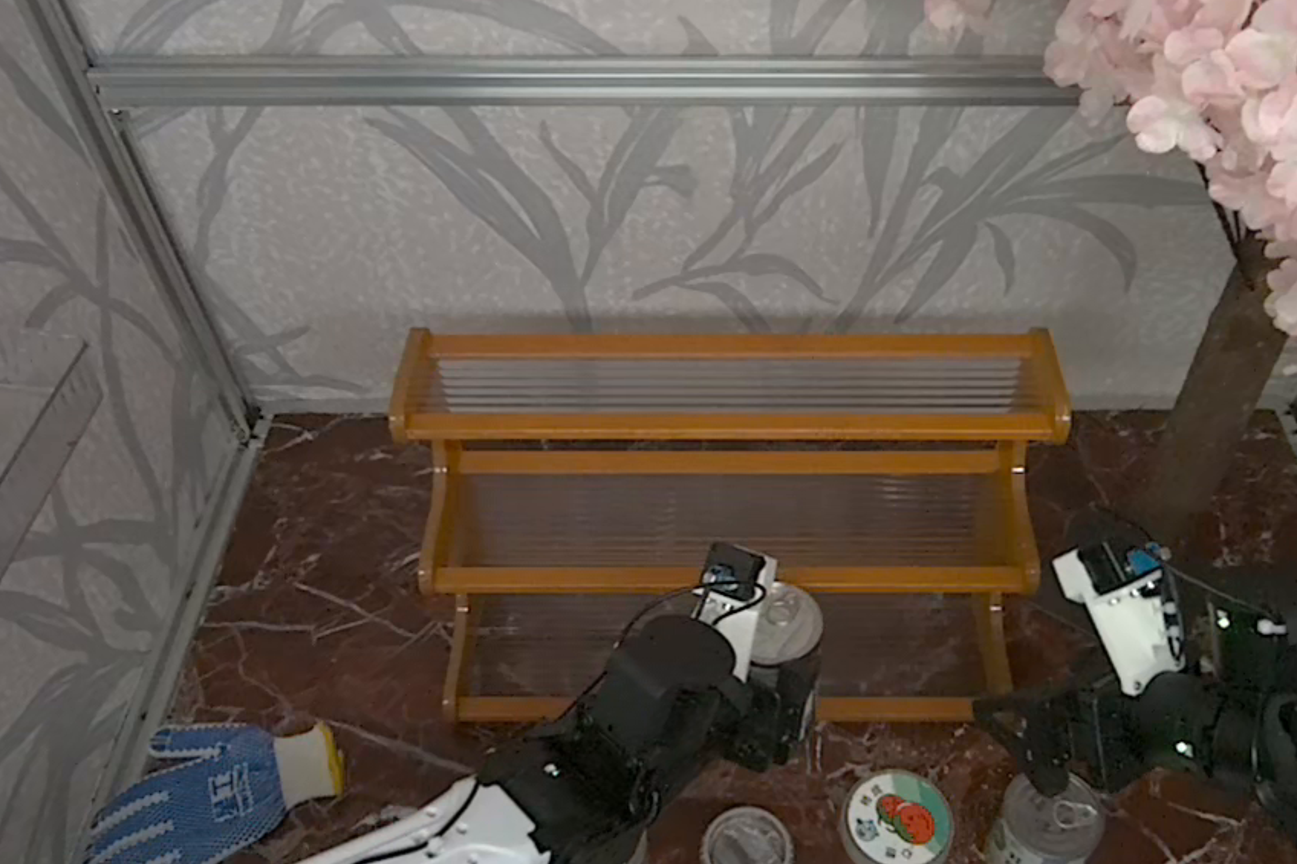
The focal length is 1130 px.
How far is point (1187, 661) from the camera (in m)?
0.693
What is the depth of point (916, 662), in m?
1.028
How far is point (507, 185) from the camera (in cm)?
106.5
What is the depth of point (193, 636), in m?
1.058
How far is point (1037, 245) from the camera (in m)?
1.124
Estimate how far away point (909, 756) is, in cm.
97.4
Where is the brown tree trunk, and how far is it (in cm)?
(1198, 453), 91.5 cm
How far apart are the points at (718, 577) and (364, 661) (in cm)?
49.0
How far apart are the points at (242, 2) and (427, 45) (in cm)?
15.0
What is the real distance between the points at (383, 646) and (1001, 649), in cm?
56.2
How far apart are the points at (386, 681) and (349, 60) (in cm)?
54.3
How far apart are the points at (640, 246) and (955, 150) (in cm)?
31.6
